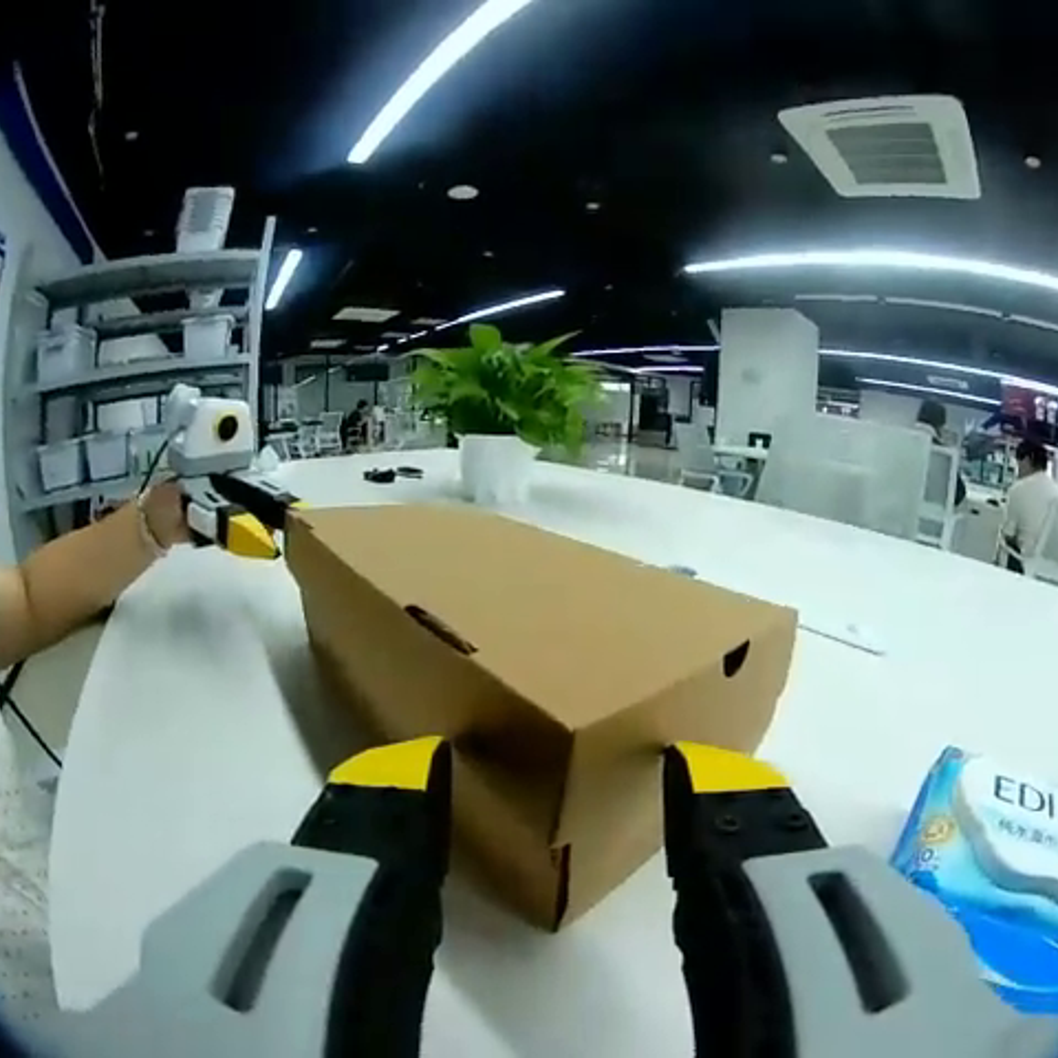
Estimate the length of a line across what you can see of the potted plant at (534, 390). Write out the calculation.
Real size ≈ 27.3 cm
Opposite edges: (454, 433), (586, 364)
Apparent size = √((586 - 454)² + (433 - 364)²) = 149 px
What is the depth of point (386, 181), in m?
2.42
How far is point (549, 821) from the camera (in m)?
0.10
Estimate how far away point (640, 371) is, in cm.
516.3
